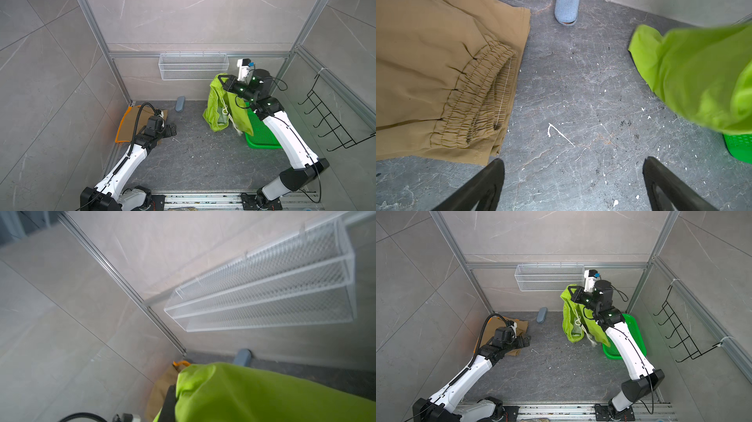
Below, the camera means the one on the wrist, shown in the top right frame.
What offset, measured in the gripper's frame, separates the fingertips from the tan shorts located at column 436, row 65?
7.4 inches to the left, 1.0 inches up, 5.1 inches forward
